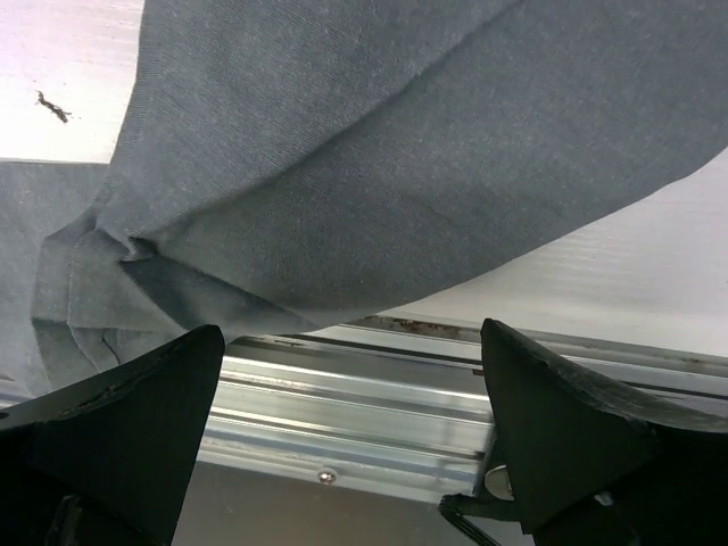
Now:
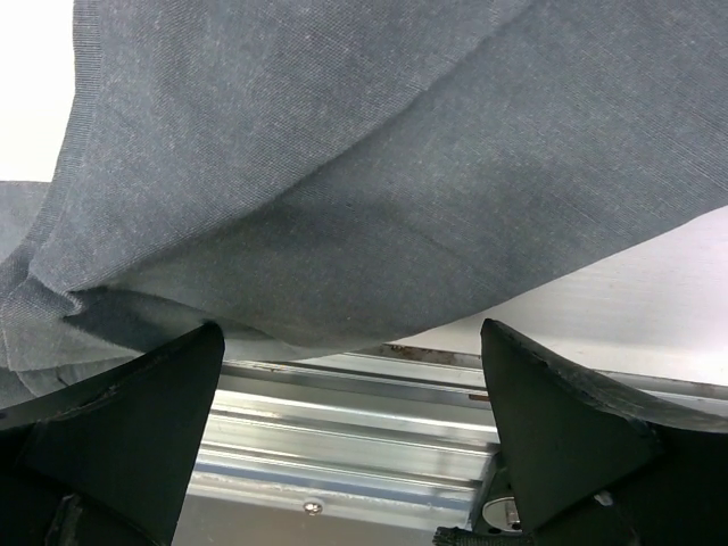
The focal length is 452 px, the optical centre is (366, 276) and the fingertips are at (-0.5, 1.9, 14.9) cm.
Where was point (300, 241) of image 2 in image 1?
[319, 208]
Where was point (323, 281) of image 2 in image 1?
[340, 245]
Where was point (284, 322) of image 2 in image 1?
[306, 286]
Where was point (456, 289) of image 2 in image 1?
[455, 255]
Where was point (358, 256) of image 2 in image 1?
[369, 223]
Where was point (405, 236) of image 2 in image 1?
[409, 206]
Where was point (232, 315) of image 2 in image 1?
[260, 286]
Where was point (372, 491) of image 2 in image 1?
[382, 462]
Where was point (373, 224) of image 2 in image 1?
[381, 195]
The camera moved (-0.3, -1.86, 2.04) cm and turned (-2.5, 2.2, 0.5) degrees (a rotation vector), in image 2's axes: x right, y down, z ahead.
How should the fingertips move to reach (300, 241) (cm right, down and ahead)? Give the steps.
Match in image 1: (319, 208)
Lens distortion: small
With the camera's turn undone = (319, 208) rotated by (2.5, -2.2, -0.5) degrees = (300, 188)
Disparity in y = 188 - 241 = -53 px
Pixels from centre = 188 - 276 = -88 px
Depth = (focal length * move down - pixels from centre * move ahead) / disparity = (452 * (-1.86) - (-88) * 2.04) / (-53) = (-840.72 - (-179.52)) / (-53) = -661.2 / (-53) = 12.5 cm
Right of the camera = (x - centre x) * depth / focal length = (300 - 366) * 12.5 / 452 = -1.8 cm
Down from the camera = (y - centre y) * depth / focal length = (241 - 276) * 12.5 / 452 = -1.0 cm
From the fingertips = (right, down, depth) - fingertips = (-1.8, -1.0, 12.5) - (-0.5, 1.9, 14.9) = (-1.3, -2.9, -2.4) cm
If I closed now, would that point be between the fingertips? no
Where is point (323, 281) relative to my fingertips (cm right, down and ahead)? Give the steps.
Match in image 1: (340, 245)
Lens distortion: small
With the camera's turn undone = (340, 245) rotated by (2.5, -2.2, -0.5) degrees = (322, 225)
Disparity in y = 225 - 281 = -56 px
Pixels from centre = 225 - 276 = -51 px
Depth = (focal length * move down - pixels from centre * move ahead) / disparity = (452 * (-1.86) - (-51) * 2.04) / (-56) = (-840.72 - (-104.04)) / (-56) = -736.68 / (-56) = 13.2 cm
Right of the camera = (x - centre x) * depth / focal length = (323 - 366) * 13.2 / 452 = -1.3 cm
Down from the camera = (y - centre y) * depth / focal length = (281 - 276) * 13.2 / 452 = 0.1 cm
From the fingertips = (right, down, depth) - fingertips = (-1.3, 0.1, 13.2) - (-0.5, 1.9, 14.9) = (-0.8, -1.8, -1.7) cm
If I closed now, would that point be between the fingertips? no
